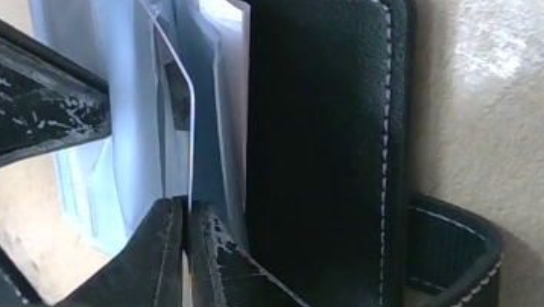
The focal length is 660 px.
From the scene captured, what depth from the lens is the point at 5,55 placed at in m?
0.164

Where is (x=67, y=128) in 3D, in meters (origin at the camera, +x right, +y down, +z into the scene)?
(-0.058, -0.007, 0.182)

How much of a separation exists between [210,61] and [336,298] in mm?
61

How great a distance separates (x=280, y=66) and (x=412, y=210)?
0.040 m

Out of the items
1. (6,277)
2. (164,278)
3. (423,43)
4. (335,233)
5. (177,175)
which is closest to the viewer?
(164,278)

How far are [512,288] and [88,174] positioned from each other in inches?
5.30

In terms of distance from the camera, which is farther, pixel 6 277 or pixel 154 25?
pixel 6 277

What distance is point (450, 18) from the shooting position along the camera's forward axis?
11.7 centimetres

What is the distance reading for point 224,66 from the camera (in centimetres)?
15.1

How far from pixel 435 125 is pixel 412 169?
0.011m

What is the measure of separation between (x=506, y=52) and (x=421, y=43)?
0.016 meters

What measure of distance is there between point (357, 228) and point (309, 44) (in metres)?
0.040

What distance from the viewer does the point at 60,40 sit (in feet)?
0.667

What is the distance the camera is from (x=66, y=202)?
23.6 centimetres

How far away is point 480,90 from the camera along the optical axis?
0.118 metres

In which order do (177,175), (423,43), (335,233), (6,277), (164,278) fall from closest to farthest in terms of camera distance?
(164,278)
(423,43)
(335,233)
(177,175)
(6,277)

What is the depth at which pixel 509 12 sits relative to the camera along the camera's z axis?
0.109 m

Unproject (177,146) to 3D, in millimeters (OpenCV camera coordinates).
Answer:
(-24, -2, 166)

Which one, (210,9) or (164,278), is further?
(210,9)

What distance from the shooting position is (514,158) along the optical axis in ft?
0.384

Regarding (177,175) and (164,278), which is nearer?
(164,278)

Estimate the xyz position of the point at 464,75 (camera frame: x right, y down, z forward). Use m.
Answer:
(0.033, -0.014, 0.119)

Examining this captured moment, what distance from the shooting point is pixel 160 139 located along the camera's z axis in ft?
0.559
